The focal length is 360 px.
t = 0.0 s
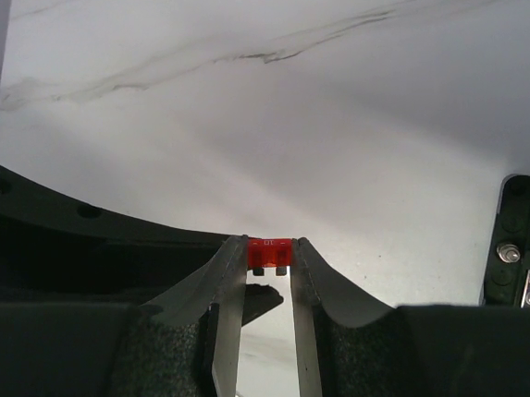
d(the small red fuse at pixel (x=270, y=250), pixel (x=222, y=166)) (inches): 7
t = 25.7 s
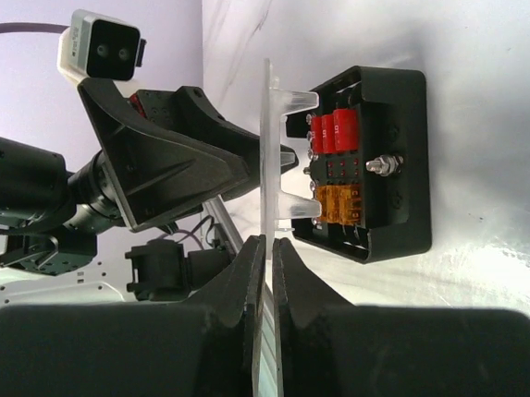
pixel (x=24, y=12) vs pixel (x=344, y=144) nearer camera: pixel (x=344, y=144)
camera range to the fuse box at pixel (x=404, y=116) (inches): 6
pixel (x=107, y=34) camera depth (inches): 10
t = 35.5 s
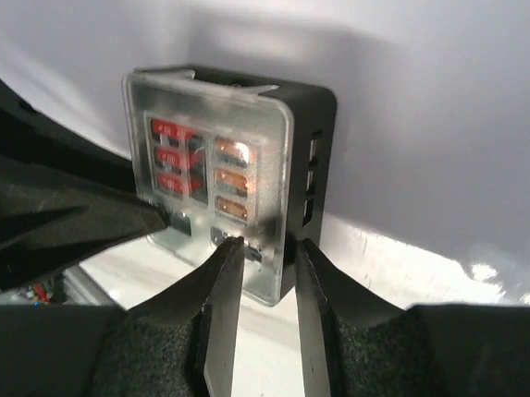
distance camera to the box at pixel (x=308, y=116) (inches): 5
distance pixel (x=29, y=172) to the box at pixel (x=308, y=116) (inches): 5
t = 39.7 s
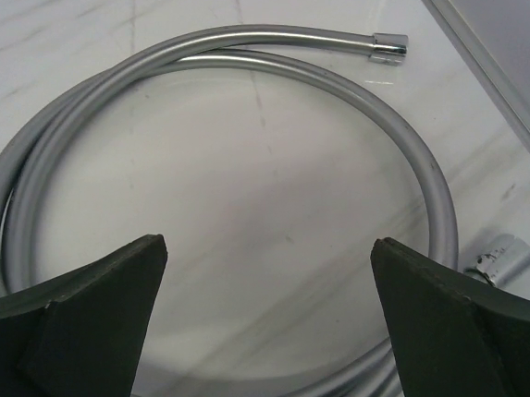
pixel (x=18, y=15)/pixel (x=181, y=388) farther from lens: pixel (x=18, y=15)
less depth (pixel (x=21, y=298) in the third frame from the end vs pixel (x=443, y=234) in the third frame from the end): pixel (x=443, y=234) in the third frame from the end
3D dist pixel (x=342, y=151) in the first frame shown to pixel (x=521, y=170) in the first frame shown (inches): 4
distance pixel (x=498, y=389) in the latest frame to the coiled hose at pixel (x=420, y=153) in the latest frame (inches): 7
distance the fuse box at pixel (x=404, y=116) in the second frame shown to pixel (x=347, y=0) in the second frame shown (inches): 4
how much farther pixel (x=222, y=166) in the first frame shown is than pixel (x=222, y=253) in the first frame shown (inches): 7
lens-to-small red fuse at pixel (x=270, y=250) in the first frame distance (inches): 6
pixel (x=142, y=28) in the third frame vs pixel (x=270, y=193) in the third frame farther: pixel (x=142, y=28) in the third frame
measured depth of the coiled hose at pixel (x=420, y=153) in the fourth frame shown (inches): 9
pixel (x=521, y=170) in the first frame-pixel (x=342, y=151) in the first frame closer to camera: pixel (x=521, y=170) in the first frame
